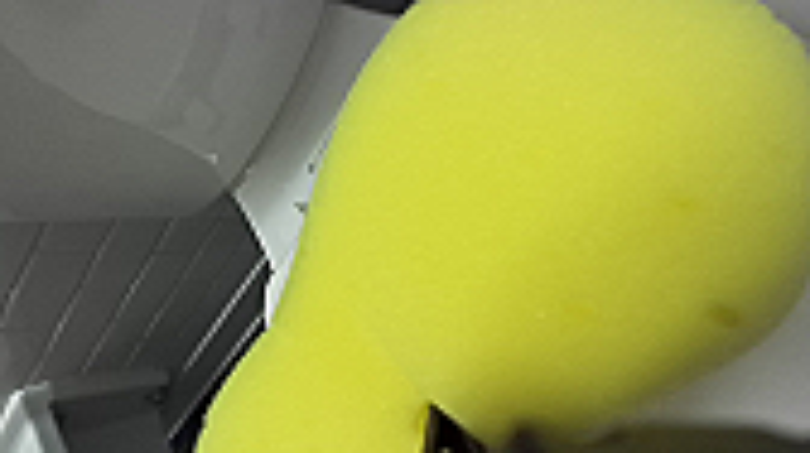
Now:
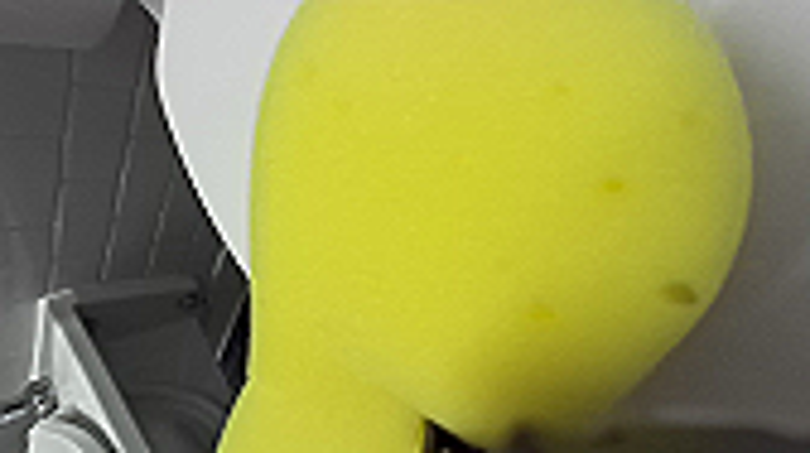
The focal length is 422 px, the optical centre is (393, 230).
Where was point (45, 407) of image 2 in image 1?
out of view
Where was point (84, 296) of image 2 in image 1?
[60, 391]
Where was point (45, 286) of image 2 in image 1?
[26, 378]
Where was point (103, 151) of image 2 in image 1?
[126, 264]
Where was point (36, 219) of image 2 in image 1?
[42, 321]
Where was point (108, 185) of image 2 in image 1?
[119, 291]
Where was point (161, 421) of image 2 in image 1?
out of view
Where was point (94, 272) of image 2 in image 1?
[75, 366]
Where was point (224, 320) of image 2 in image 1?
[182, 407]
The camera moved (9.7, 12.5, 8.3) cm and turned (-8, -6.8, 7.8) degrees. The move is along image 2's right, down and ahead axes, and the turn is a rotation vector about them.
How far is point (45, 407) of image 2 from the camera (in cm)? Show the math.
Same point in image 1: out of view, so can't triangulate
Depth ≈ 75.0 cm
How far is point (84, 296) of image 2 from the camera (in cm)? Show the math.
Same point in image 1: (60, 391)
Lens distortion: small
Without the rotation = (60, 391) rotated by (8, 6.8, -7.8) degrees = (165, 352)
Disparity in x = 165 − 84 = 81 px
Pixels from centre = 165 − 393 = -228 px
Depth = (focal length × move right − pixels from centre × move ahead) / disparity = (422 × 9.7 − (-228) × 8.3) / 81 = (4093.4 − (-1892.4)) / 81 = 5985.8 / 81 = 73.9 cm
